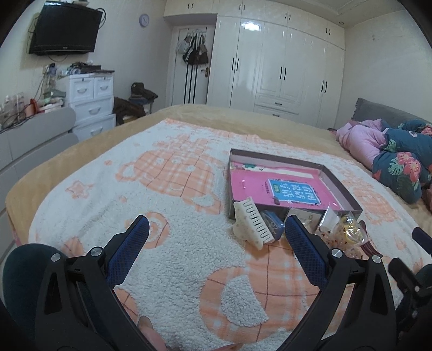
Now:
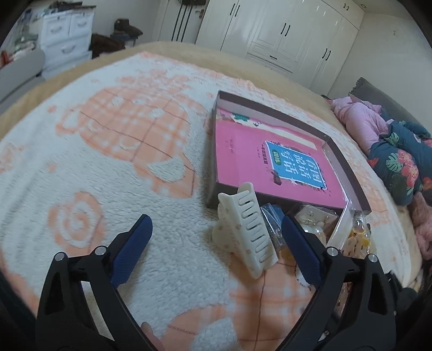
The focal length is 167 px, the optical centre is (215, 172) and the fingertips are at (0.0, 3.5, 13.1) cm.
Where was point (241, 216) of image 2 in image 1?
[246, 212]
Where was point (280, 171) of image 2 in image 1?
[279, 196]
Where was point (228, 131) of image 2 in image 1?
[240, 176]
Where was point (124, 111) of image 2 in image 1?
[167, 168]
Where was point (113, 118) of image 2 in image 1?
[161, 172]
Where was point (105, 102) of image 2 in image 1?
[151, 161]
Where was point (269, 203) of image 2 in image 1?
[266, 210]
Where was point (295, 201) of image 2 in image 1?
[284, 207]
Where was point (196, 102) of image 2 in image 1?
[216, 159]
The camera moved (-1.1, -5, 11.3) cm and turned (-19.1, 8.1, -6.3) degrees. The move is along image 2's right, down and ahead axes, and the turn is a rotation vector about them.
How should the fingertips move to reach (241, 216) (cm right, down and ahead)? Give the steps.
Match in image 1: (246, 212)
Lens distortion: small
Without the rotation = (246, 212) rotated by (19.1, -8.1, 6.3) degrees = (220, 157)
Shift in y = 157 - 216 = -59 px
Pixels from centre = 157 - 172 = -15 px
Depth = (focal length · move down - pixels from centre · move ahead) / shift = (167 · (-5) - (-15) · 11.3) / (-59) = (-835 - (-169.5)) / (-59) = -665.5 / (-59) = 11.3 cm
Right of the camera = (x - centre x) · depth / focal length = (241 - 215) · 11.3 / 167 = 1.8 cm
Down from the camera = (y - centre y) · depth / focal length = (216 - 172) · 11.3 / 167 = 3.0 cm
From the fingertips = (right, down, depth) - fingertips = (1.8, 3.0, 11.3) - (0.0, 3.5, 13.1) = (1.8, -0.5, -1.8) cm
Between the fingers? yes
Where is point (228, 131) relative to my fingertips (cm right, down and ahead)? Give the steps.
Match in image 1: (240, 176)
Lens distortion: too large to triangulate
Estimated depth ≈ 26.6 cm
Right of the camera ≈ 2.0 cm
Down from the camera ≈ -6.7 cm
From the fingertips = (right, down, depth) - fingertips = (2.0, -6.7, 26.6) - (0.0, 3.5, 13.1) = (2.0, -10.2, 13.5) cm
Between the fingers? no
